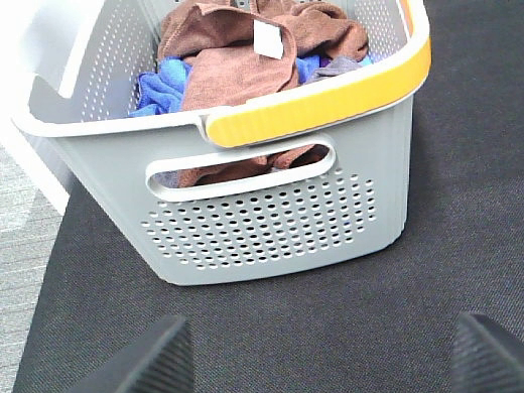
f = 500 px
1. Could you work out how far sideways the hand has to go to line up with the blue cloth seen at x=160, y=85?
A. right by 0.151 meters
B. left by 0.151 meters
B. left by 0.151 meters
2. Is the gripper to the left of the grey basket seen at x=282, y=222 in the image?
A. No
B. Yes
A. No
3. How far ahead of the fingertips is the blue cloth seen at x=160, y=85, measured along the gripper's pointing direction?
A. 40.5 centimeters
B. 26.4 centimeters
A. 40.5 centimeters
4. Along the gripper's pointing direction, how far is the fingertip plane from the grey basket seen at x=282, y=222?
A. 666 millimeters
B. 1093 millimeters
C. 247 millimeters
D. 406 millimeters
C. 247 millimeters
